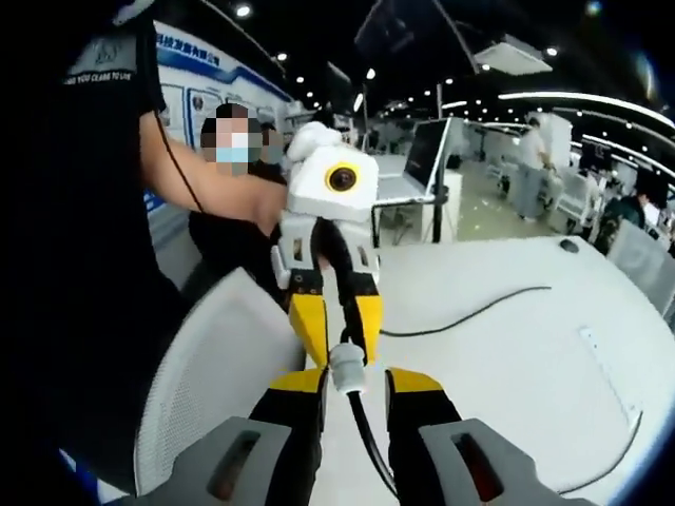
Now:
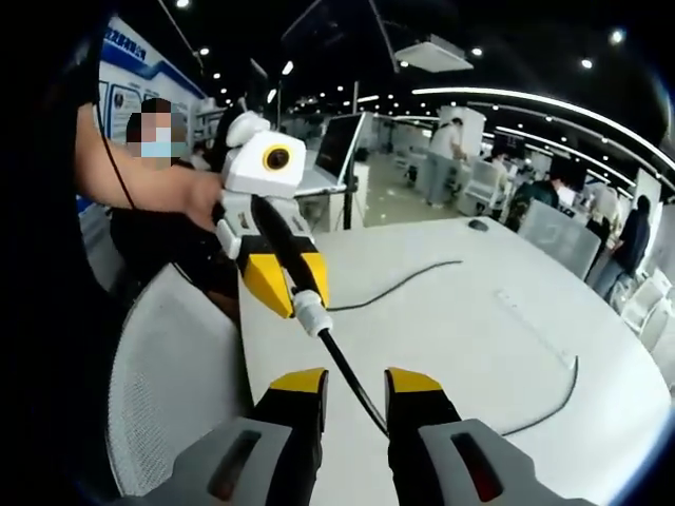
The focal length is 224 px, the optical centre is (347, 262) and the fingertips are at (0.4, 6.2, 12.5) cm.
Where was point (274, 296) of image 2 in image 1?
[311, 344]
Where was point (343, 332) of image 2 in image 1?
[411, 359]
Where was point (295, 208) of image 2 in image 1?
[365, 233]
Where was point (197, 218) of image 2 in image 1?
[265, 231]
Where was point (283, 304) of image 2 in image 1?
[318, 353]
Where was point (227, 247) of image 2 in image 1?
[277, 276]
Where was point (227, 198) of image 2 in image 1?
[286, 220]
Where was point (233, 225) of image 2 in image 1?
[285, 254]
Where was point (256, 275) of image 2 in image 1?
[297, 318]
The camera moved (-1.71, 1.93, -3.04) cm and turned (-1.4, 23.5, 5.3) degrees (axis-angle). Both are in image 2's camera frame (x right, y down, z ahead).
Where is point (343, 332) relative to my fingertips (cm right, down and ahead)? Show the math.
Same point in image 1: (411, 359)
Lens distortion: too large to triangulate
Depth by eye ≈ 38.4 cm
Right of the camera ≈ -0.8 cm
Down from the camera ≈ 12.5 cm
Offset = (right, down, depth) - fingertips = (-0.8, 12.5, 38.4) - (0.4, 6.2, 12.5) = (-1.2, 6.3, 25.9) cm
Between the fingers? no
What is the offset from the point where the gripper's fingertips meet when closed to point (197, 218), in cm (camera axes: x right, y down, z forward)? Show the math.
Same point in image 1: (265, 231)
Lens distortion: too large to triangulate
Depth by eye ≈ 22.1 cm
Right of the camera ≈ -18.0 cm
Down from the camera ≈ -5.2 cm
Offset = (right, down, depth) - fingertips = (-18.0, -5.2, 22.1) - (0.4, 6.2, 12.5) = (-18.4, -11.4, 9.6) cm
Between the fingers? no
